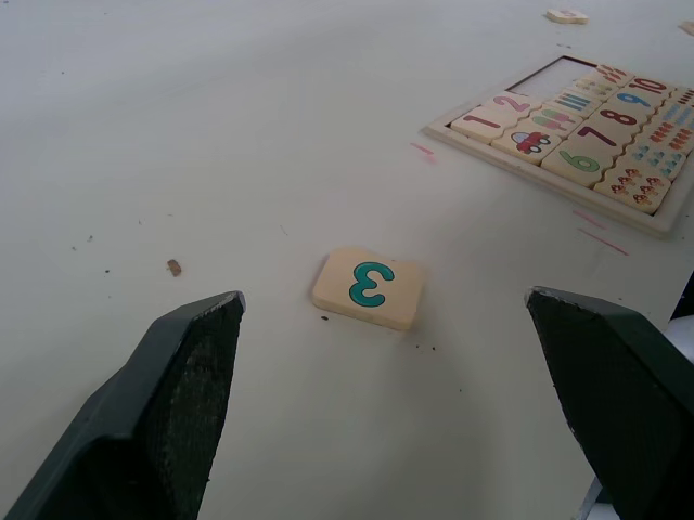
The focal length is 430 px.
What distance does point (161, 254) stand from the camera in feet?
0.511

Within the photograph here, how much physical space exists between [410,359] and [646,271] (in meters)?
0.110

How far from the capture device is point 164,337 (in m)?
0.070

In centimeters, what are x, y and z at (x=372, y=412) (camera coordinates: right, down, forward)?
(0.7, 4.3, 11.8)

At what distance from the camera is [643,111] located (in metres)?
0.267

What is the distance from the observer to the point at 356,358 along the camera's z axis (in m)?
0.131

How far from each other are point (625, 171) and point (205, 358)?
222 mm

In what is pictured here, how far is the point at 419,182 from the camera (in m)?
0.202

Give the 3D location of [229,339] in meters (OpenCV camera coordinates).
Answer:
(-0.025, 0.017, 0.091)

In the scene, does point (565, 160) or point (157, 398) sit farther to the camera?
point (565, 160)

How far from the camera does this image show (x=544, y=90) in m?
0.292

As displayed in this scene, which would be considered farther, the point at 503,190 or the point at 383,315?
the point at 503,190

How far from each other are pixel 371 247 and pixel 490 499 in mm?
93

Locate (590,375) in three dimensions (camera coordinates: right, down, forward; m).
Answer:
(0.044, 0.021, 0.078)

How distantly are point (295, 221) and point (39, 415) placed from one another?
0.104 meters

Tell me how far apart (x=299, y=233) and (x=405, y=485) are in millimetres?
99

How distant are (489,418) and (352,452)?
0.040 metres

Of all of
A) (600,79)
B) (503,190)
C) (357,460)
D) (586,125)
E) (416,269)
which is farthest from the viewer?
(600,79)

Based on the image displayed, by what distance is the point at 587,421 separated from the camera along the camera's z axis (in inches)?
3.10

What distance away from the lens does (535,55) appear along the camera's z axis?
1.148ft

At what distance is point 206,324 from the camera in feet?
0.257

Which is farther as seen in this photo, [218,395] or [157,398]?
[218,395]

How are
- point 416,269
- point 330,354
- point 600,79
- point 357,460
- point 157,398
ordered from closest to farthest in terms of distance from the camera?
1. point 157,398
2. point 357,460
3. point 330,354
4. point 416,269
5. point 600,79
